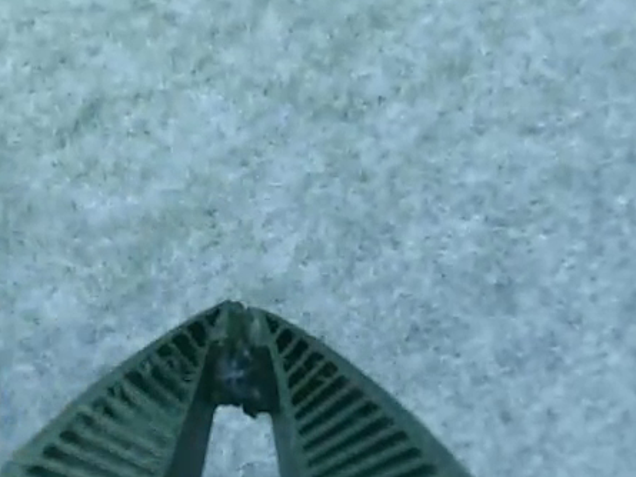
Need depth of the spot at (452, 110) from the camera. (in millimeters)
153 mm.

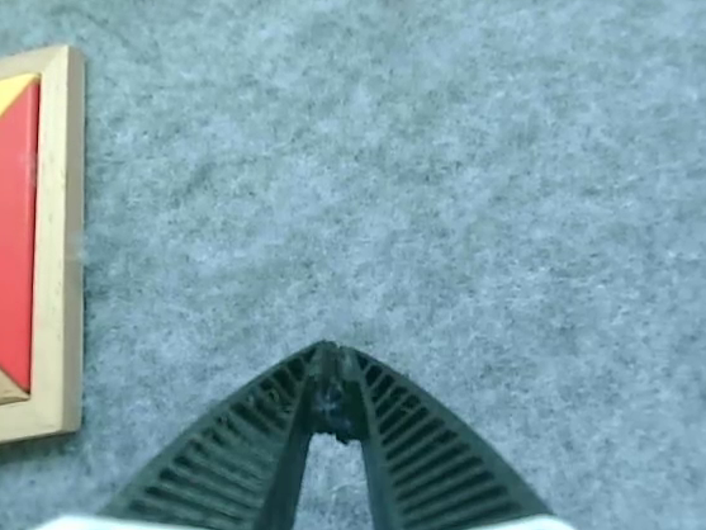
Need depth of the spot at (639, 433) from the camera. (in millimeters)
132 mm.

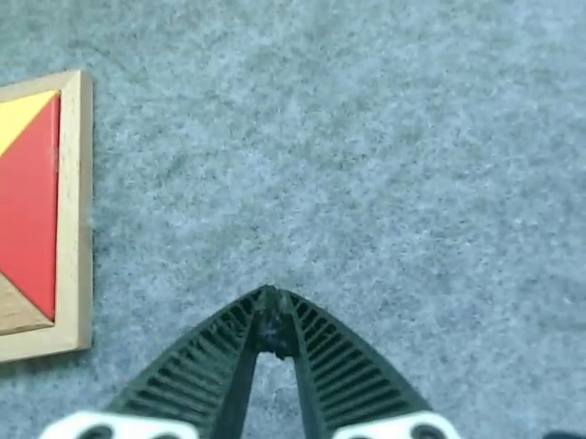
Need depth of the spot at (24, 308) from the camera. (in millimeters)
153 mm.

